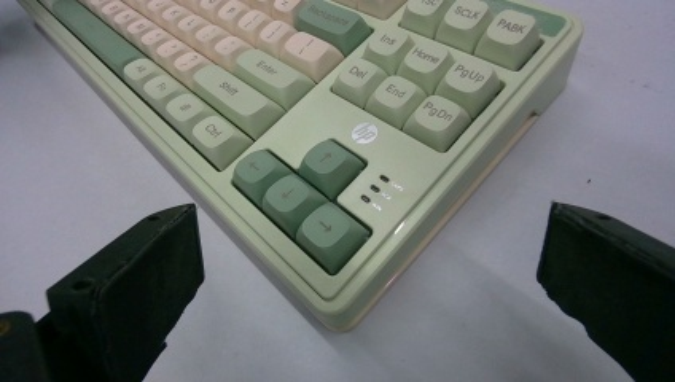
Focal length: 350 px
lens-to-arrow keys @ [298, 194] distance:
12 cm
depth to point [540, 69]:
13 cm
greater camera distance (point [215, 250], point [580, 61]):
point [580, 61]
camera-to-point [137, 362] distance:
7 cm
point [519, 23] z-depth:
13 cm
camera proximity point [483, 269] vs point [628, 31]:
point [483, 269]
